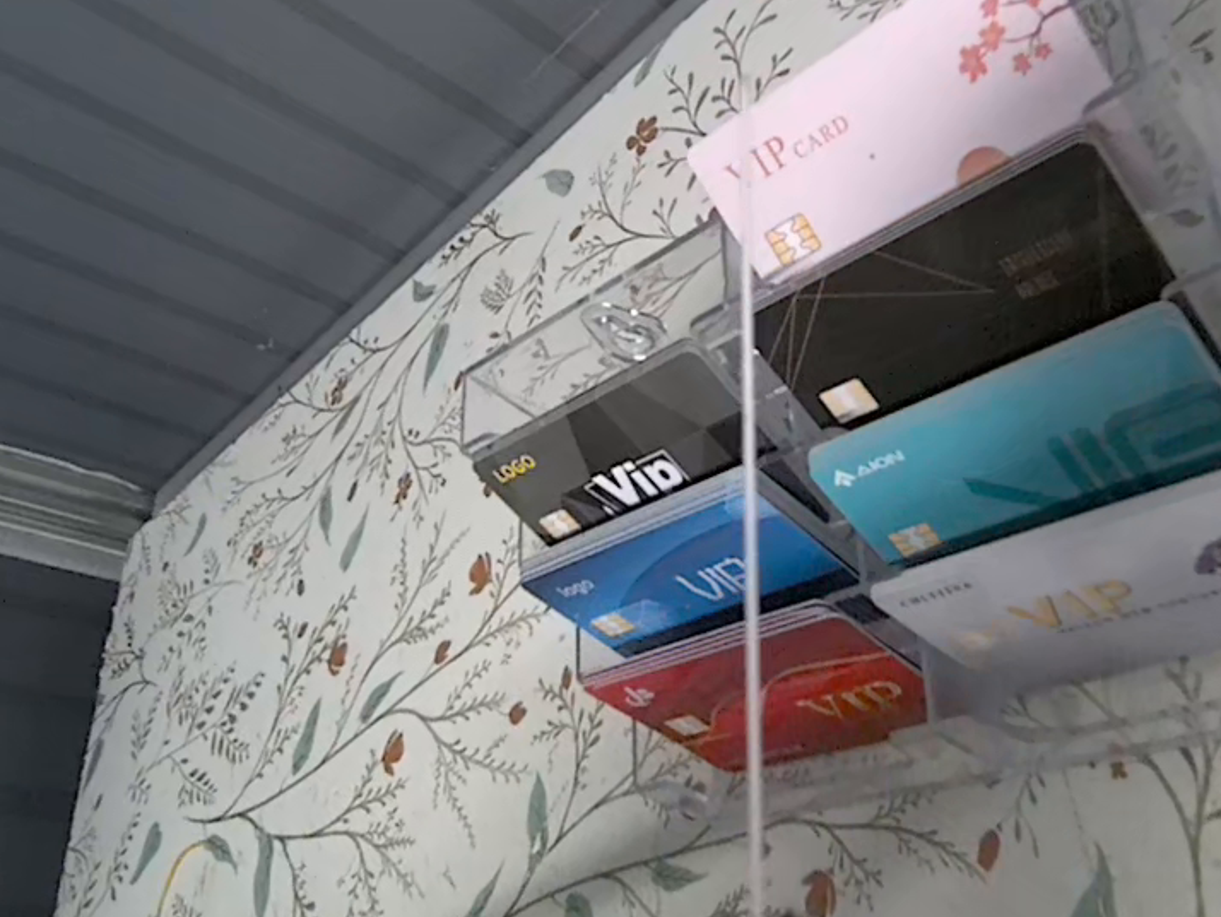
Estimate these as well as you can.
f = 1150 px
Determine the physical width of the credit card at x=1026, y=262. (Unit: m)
Approximately 0.033m

